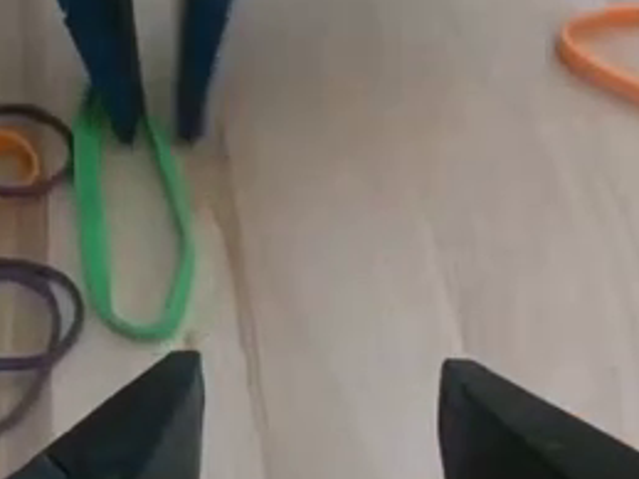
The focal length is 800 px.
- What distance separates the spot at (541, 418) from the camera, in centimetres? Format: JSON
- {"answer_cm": 8.8}
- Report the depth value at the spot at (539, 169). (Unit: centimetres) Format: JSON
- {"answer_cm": 20.7}
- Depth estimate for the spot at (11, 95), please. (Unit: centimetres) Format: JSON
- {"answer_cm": 21.5}
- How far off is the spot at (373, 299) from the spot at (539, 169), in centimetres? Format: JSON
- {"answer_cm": 5.6}
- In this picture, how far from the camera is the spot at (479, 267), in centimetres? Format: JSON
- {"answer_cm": 19.4}
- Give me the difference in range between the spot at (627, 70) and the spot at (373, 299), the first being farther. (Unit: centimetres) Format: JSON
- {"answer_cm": 3.4}
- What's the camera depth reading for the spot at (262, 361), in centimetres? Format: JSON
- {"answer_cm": 18.2}
